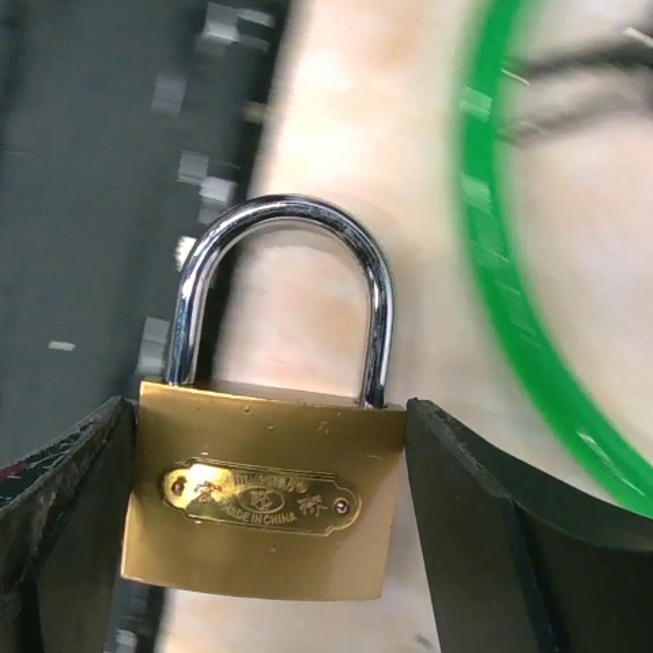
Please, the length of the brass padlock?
Probably 0.095 m.
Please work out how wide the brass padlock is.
I'd say 0.059 m.
